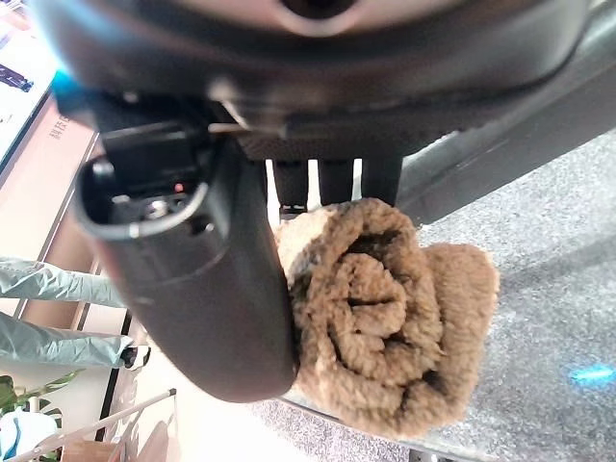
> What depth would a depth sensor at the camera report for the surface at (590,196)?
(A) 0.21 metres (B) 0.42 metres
B
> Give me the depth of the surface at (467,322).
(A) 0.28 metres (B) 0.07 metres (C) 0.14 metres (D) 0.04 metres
B
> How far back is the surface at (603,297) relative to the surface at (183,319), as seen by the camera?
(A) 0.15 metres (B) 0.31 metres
B
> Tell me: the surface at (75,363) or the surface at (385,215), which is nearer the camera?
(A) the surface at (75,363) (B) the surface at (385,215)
B
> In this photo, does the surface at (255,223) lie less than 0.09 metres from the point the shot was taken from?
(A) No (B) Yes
B
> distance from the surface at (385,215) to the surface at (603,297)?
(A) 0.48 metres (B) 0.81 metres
A
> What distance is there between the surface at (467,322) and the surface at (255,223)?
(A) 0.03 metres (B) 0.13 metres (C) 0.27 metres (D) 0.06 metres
D
